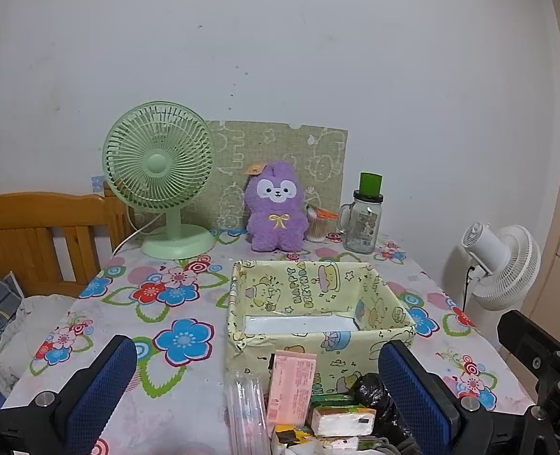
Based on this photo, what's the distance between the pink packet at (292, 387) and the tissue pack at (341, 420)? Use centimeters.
5.9 cm
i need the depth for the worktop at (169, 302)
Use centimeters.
44.2 cm
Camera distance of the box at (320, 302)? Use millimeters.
411 mm
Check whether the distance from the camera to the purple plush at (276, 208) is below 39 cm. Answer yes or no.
No
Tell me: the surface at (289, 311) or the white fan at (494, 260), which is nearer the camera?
The surface at (289, 311)
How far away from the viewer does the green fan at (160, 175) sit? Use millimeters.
483 mm
